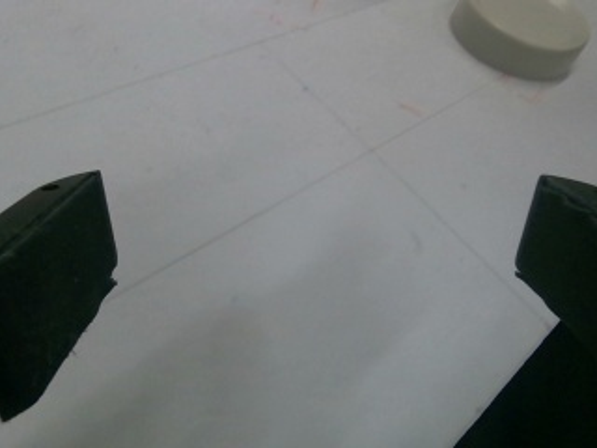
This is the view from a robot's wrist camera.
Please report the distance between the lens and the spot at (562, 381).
6.0 in from the camera.

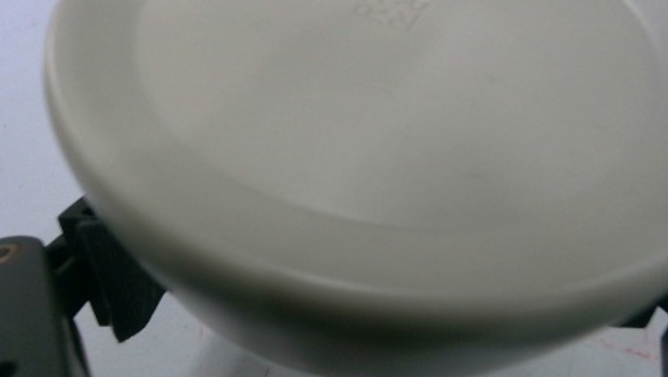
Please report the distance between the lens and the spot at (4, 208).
5.9 in from the camera.

